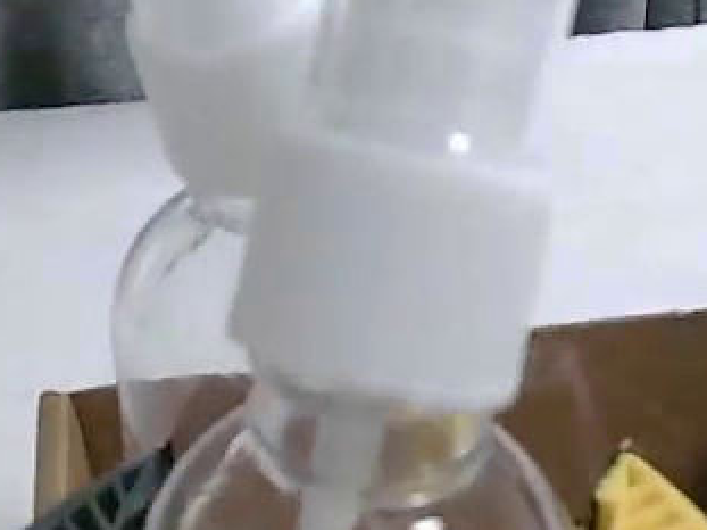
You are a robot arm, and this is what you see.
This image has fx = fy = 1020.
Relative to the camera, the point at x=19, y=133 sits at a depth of 354 millimeters.
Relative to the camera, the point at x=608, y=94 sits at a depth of 366 millimeters.
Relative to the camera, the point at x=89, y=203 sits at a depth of 315 millimeters.
